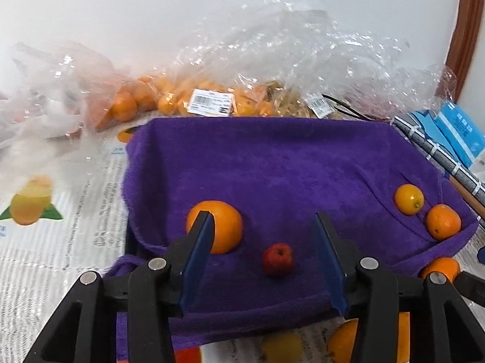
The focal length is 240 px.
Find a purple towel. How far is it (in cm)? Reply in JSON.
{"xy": [281, 171], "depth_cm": 25.5}
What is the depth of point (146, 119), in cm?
31.1
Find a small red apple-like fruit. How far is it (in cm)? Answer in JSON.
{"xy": [278, 256], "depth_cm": 15.3}
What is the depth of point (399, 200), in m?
0.221
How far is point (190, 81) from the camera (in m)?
0.326
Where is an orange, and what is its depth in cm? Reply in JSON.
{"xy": [443, 222], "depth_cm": 18.5}
